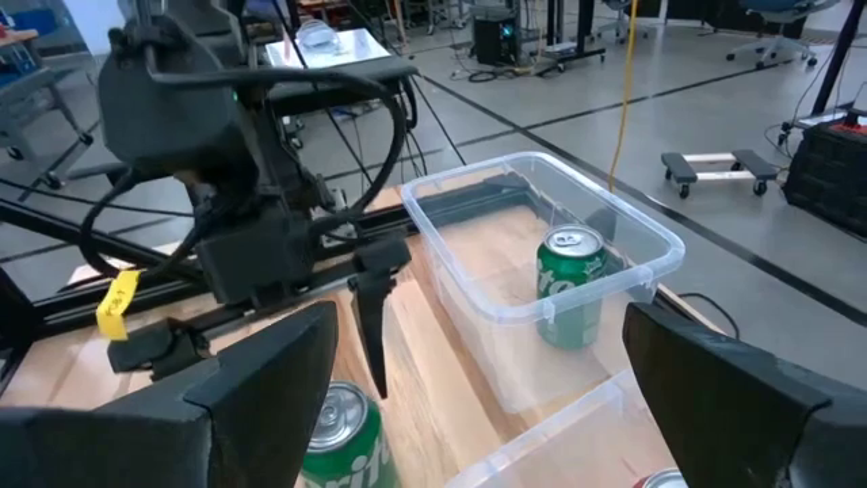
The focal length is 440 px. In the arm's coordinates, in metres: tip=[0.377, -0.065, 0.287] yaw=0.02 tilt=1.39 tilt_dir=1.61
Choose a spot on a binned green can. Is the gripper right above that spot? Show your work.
Binned green can: at (571, 255)
Where the gripper would land: below the image
Gap right in the image ~ 0.094 m
Gap up in the image ~ 0.257 m
Image right, in the arm's axes = (cos(yaw), sin(yaw)) = (cos(0.02), sin(0.02)) = (1.000, 0.020)
Image up, in the arm's axes = (-sin(yaw), cos(yaw)) = (-0.020, 1.000)
Move = gap right * image right + gap up * image up = 0.094 * (1.000, 0.020) + 0.257 * (-0.020, 1.000) = (0.089, 0.259) m
Goal = tip + move = (0.377, -0.065) + (0.089, 0.259) = (0.466, 0.194) m
Length of the move = sqrt(0.089**2 + 0.259**2) = 0.274 m
Lined up (within 0.02 m)? 0.274 >= 0.02, so no
